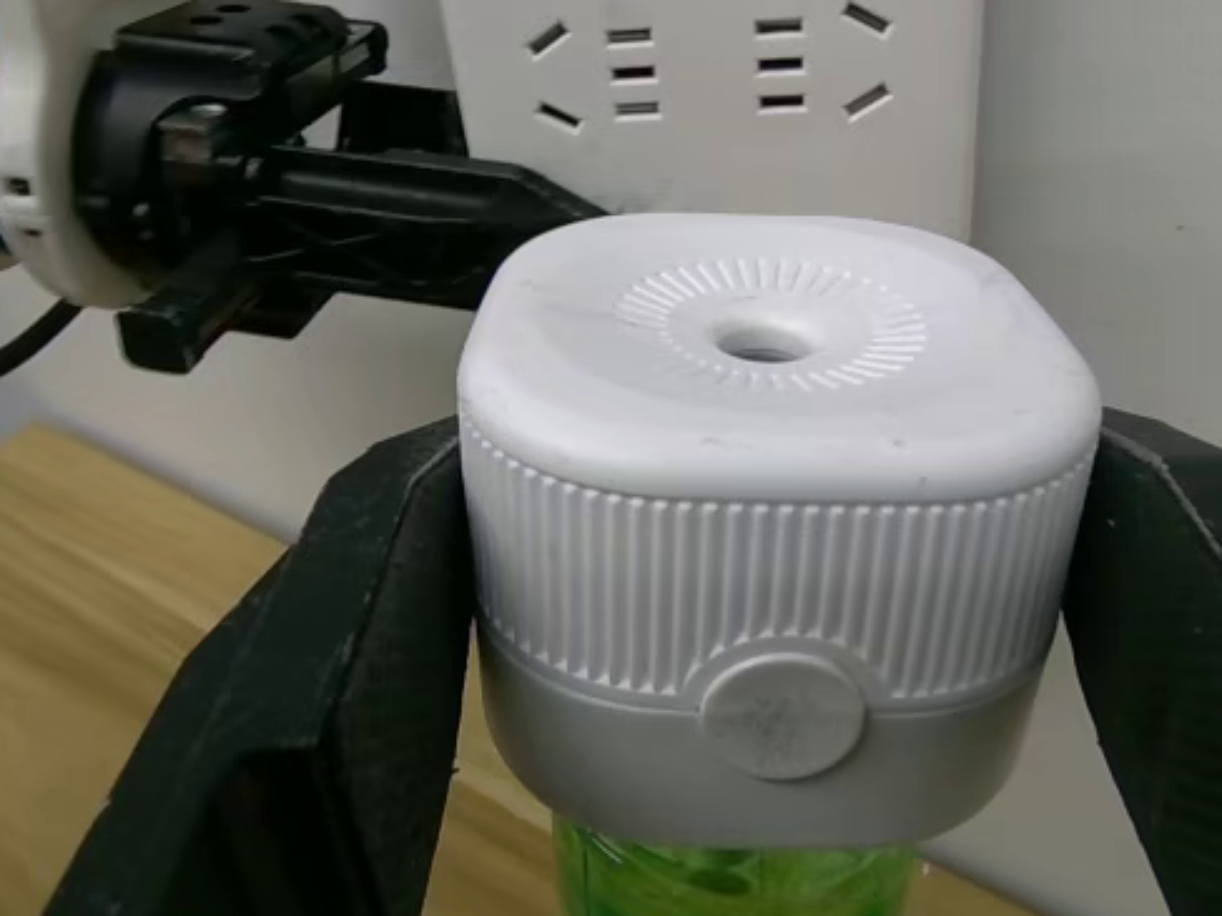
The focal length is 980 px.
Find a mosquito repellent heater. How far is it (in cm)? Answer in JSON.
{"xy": [781, 518], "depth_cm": 7.1}
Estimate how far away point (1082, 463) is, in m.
0.079
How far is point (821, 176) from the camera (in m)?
0.166
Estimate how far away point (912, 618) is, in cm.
7.5
